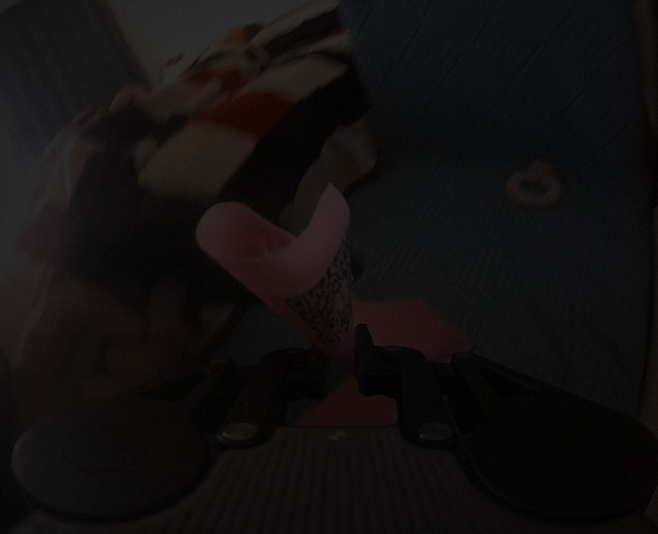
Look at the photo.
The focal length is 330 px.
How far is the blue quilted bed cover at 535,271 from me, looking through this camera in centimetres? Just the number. 23.6
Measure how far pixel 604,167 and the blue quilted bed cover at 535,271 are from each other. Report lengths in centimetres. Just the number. 15.7
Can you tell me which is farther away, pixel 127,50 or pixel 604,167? pixel 127,50
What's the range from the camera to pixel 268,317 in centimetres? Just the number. 32.2
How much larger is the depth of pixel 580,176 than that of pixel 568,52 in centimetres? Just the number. 7.1
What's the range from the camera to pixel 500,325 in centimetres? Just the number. 21.8
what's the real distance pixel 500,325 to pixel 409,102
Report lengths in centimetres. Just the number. 28.7
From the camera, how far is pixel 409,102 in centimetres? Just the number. 36.6
